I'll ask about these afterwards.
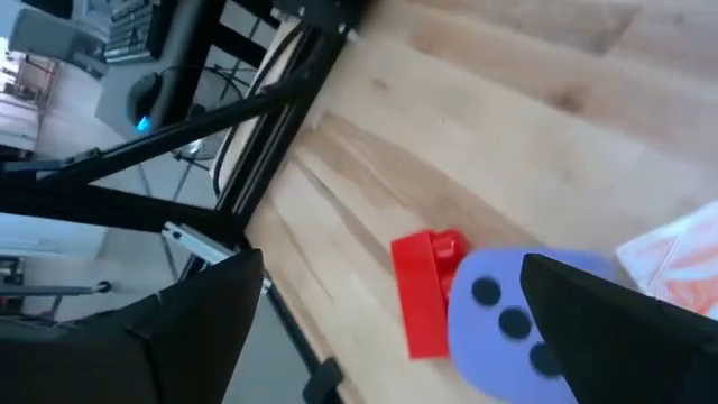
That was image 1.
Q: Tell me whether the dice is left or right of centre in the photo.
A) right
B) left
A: A
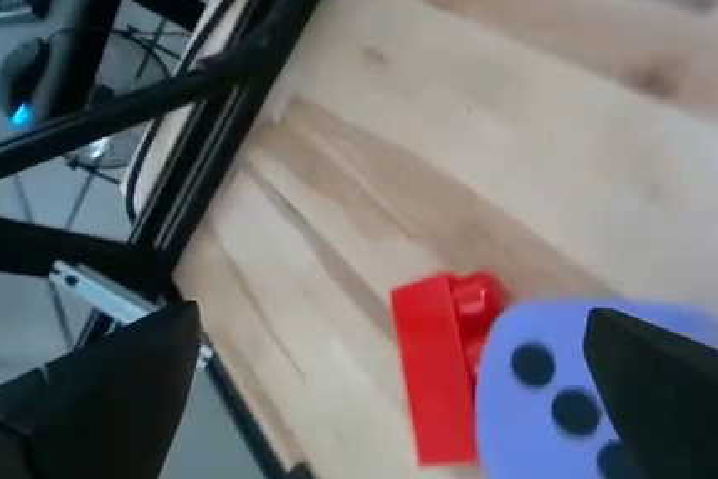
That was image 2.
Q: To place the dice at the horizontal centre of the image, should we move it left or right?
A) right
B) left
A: B
